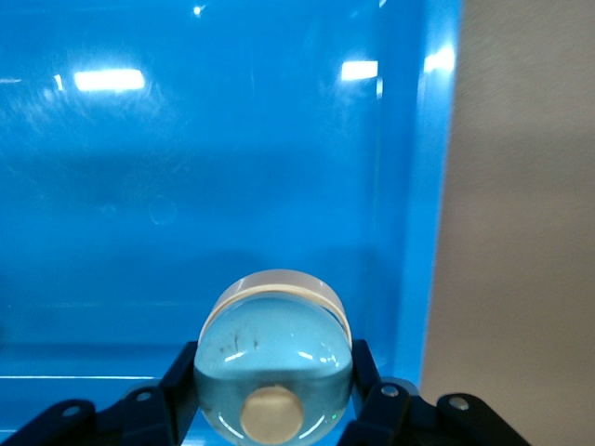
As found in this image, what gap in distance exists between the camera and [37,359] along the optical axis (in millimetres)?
217

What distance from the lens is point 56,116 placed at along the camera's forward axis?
0.180m

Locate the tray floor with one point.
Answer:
(233, 186)

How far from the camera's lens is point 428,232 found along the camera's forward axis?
0.163 meters

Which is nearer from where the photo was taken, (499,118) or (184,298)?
(499,118)

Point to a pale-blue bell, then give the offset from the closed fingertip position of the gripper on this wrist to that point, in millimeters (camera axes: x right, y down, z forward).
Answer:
(276,357), offset (4, -17, -50)

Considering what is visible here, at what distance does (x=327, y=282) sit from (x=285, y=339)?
8.7 centimetres

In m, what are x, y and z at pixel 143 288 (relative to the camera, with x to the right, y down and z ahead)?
(-0.089, 0.037, 0.204)

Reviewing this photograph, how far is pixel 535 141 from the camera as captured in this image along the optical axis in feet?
0.603

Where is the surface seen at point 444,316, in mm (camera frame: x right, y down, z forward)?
(85, 54, 210)

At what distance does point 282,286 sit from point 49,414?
7.9cm

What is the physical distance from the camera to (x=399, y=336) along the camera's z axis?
178 millimetres

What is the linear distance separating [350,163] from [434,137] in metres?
0.045

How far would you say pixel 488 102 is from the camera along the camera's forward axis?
0.585 feet

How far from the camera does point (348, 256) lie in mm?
196

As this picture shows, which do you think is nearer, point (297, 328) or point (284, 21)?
point (297, 328)

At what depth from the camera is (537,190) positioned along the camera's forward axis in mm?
191

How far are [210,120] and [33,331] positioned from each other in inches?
6.54

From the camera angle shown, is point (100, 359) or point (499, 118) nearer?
point (499, 118)
